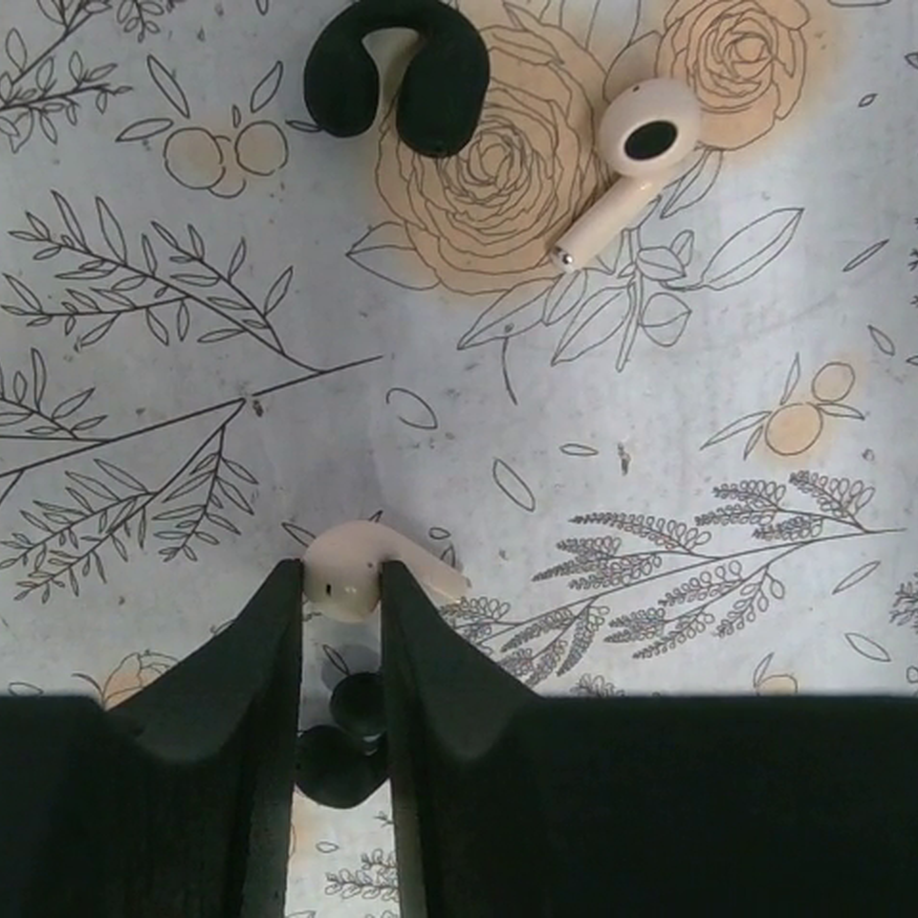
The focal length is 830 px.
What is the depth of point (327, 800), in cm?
15.8
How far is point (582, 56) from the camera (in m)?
0.129
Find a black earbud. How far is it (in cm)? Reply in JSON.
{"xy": [446, 75], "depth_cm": 11.7}
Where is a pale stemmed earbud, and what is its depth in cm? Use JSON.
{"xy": [649, 129], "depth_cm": 12.0}
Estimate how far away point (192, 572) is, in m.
0.151
